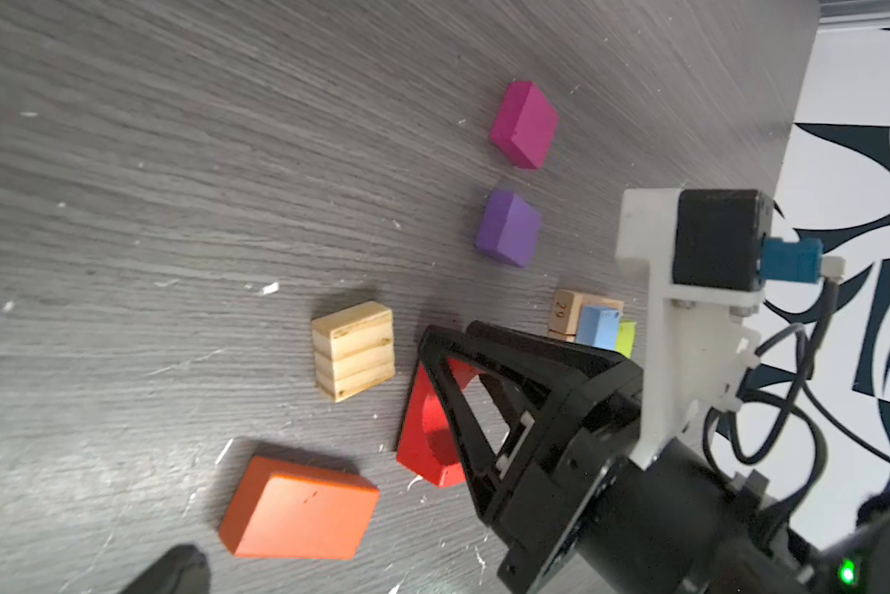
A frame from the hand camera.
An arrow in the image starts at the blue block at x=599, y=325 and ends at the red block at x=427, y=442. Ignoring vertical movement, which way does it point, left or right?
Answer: left
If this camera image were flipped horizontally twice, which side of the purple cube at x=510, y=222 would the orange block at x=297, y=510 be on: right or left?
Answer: left
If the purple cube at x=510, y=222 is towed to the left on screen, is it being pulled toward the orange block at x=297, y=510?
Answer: yes
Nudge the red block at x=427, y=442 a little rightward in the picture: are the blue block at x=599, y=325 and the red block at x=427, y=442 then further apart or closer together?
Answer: closer together
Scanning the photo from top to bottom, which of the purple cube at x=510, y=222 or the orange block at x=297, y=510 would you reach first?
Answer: the purple cube
